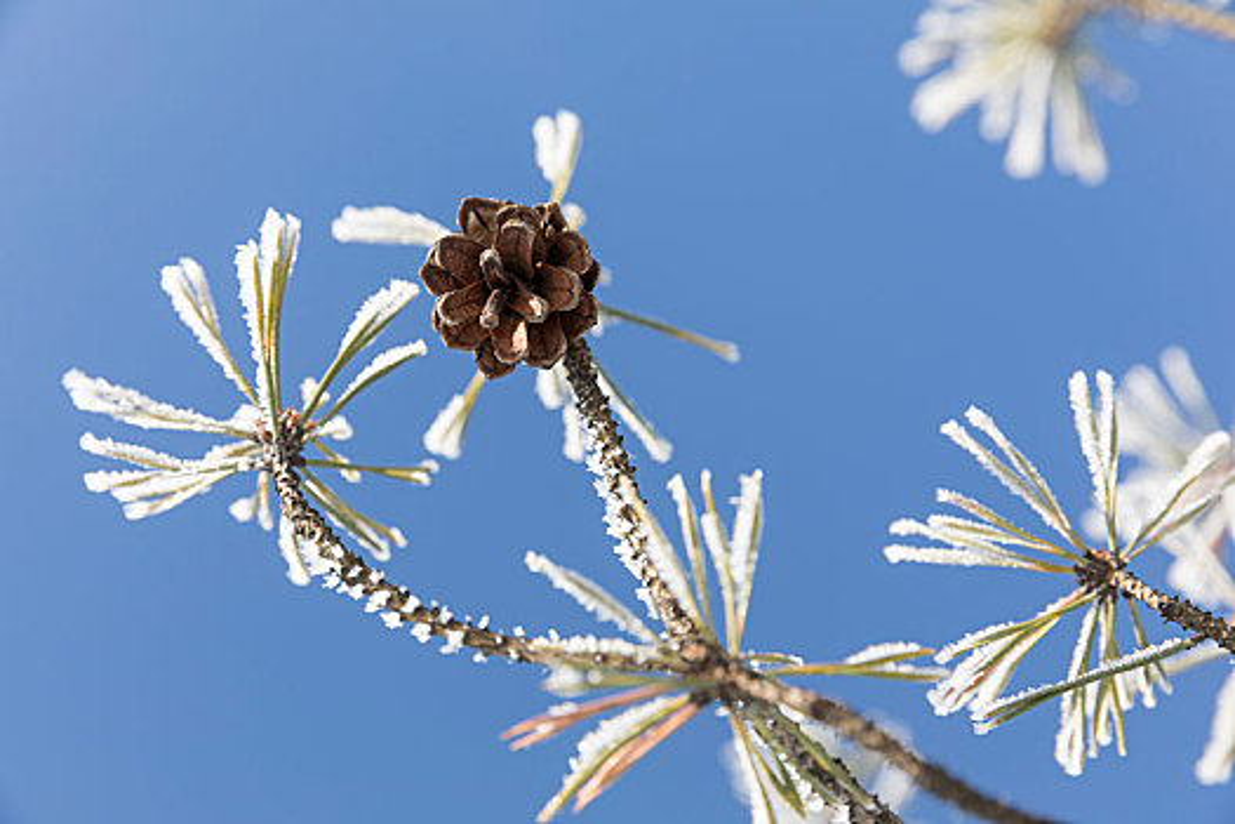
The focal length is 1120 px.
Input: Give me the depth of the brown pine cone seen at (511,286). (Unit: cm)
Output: Approx. 27.1 cm
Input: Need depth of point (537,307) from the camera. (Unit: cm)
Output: Approx. 26.1 cm
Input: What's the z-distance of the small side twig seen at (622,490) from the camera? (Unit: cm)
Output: Approx. 23.0 cm
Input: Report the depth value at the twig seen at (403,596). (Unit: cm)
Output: Approx. 21.5 cm
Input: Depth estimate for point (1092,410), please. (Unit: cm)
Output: Approx. 25.5 cm
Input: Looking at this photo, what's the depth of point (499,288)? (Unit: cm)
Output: Approx. 27.1 cm
